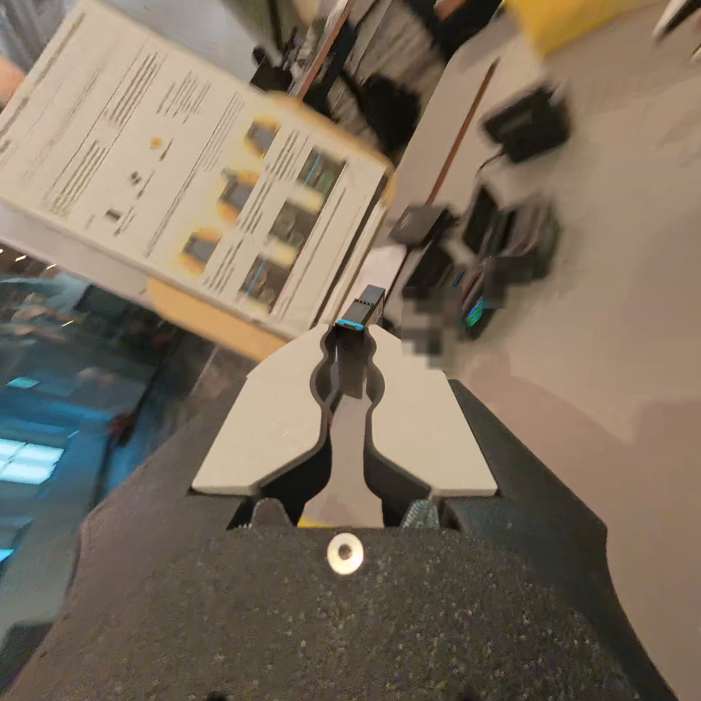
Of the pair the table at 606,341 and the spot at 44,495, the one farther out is the spot at 44,495.
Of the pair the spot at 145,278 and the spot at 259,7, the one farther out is the spot at 259,7.
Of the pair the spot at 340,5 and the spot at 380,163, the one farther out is the spot at 340,5.
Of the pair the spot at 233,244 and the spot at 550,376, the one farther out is the spot at 233,244.
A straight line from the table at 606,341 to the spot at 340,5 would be 238.2 cm long.
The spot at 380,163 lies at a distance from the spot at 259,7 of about 576.6 cm.
